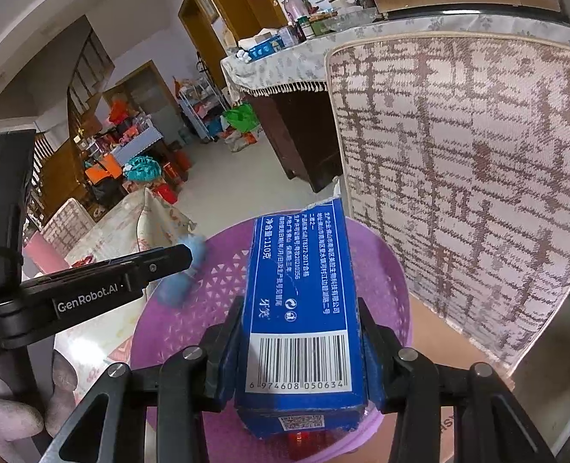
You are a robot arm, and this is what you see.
Please tell me the depth of the blue toothpaste box at <302, 303> as seen from the camera. Use centimetres. Number only. Answer: 10.1
depth of pixel <396, 183>
Use centimetres. Number only. Answer: 35.5
Under 10 cm from the camera, pixel <156, 311>? Answer: no
